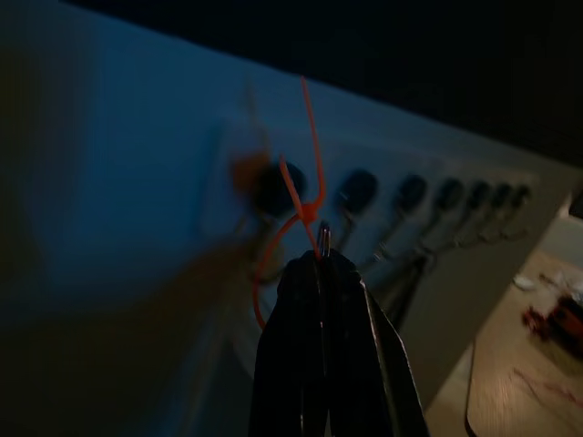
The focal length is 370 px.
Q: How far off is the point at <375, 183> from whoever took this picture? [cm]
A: 14.9 cm
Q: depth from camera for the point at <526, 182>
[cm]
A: 25.6 cm
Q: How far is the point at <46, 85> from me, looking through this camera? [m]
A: 0.077 m
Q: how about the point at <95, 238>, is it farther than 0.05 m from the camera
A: yes
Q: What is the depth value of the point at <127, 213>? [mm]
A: 97 mm
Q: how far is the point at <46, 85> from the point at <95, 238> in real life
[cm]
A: 3.9 cm
